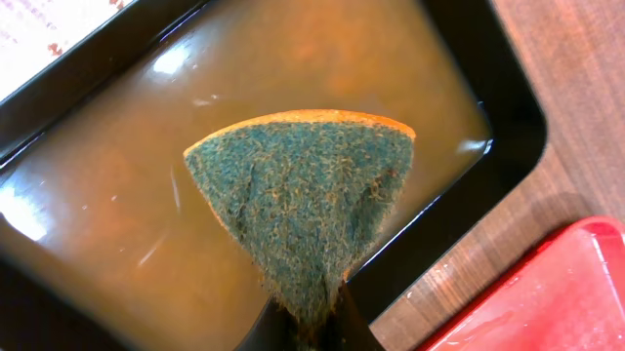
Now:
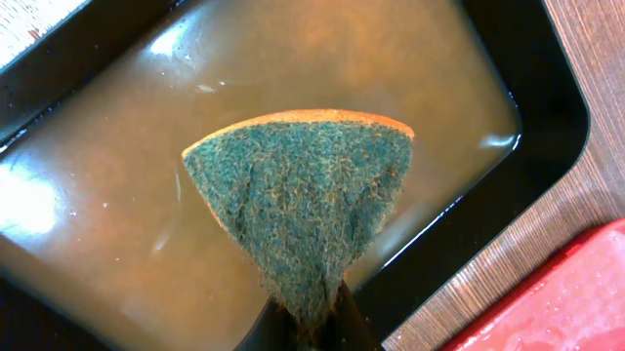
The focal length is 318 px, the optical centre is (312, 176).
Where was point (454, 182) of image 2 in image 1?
[432, 184]
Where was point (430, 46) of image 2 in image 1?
[407, 60]
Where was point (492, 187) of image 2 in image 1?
[466, 188]
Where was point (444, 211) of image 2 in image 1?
[424, 209]
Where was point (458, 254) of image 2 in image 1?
[435, 248]
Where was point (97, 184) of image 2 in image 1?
[104, 183]
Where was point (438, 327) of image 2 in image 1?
[422, 321]
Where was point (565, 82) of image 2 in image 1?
[526, 92]
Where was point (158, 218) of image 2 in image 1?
[160, 215]
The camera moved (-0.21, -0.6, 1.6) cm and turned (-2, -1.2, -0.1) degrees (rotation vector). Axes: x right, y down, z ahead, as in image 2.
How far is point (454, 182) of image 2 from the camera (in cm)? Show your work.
Match in image 1: (432, 184)
Lens distortion: small
Without the rotation = (432, 184) rotated by (2, 1.2, 0.1) degrees = (440, 173)
Disparity in x = 440 − 454 = -14 px
Pixels from centre = 440 − 312 = 128 px
Depth = (focal length × move right − pixels from centre × move ahead) ÷ disparity = (318 × (-0.21) − 128 × 1.6) ÷ (-14) = (-66.78 − 204.8) ÷ (-14) = -271.58 ÷ (-14) = 19.4 cm
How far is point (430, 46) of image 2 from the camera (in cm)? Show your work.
Match in image 1: (407, 60)
Lens distortion: small
Without the rotation = (407, 60) rotated by (2, 1.2, 0.1) degrees = (416, 47)
Disparity in x = 416 − 430 = -14 px
Pixels from centre = 416 − 312 = 104 px
Depth = (focal length × move right − pixels from centre × move ahead) ÷ disparity = (318 × (-0.21) − 104 × 1.6) ÷ (-14) = (-66.78 − 166.4) ÷ (-14) = -233.18 ÷ (-14) = 16.7 cm
